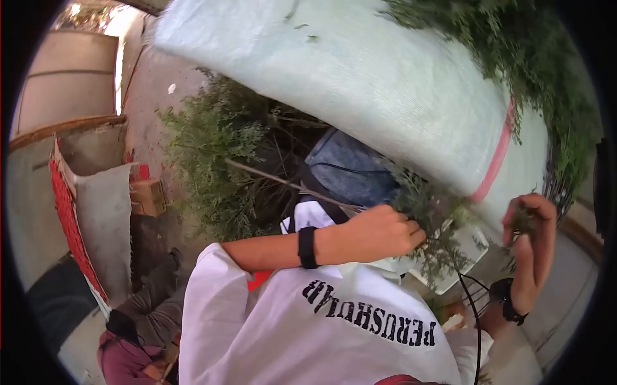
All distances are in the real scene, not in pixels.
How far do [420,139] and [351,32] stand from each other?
16.1 centimetres

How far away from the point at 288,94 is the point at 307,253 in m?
0.212

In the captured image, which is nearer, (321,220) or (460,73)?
(460,73)

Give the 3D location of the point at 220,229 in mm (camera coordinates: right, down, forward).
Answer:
(-336, 155, 694)

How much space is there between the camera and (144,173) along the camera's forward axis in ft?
3.526

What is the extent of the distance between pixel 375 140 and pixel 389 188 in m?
0.105

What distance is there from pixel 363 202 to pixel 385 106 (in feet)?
0.564

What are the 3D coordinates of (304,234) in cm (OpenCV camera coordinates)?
(-0.5, 6.7, 28.0)

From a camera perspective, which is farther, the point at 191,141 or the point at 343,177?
the point at 191,141

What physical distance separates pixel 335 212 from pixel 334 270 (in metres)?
0.101

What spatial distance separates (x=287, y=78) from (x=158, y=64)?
122.6cm

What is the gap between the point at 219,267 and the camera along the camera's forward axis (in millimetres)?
252

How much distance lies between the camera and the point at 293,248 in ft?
0.887

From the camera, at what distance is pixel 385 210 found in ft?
0.828

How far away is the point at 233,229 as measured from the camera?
748mm

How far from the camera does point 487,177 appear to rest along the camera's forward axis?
8.50 inches

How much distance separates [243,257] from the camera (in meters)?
0.276

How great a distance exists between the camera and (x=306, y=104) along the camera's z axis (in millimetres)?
233

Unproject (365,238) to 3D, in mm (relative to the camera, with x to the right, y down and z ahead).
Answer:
(76, 66, 247)

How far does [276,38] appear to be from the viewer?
0.614 feet

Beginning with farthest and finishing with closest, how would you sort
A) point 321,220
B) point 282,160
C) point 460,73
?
point 282,160
point 321,220
point 460,73

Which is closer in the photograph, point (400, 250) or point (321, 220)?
point (400, 250)

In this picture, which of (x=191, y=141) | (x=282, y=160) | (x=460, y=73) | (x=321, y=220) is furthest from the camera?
(x=282, y=160)
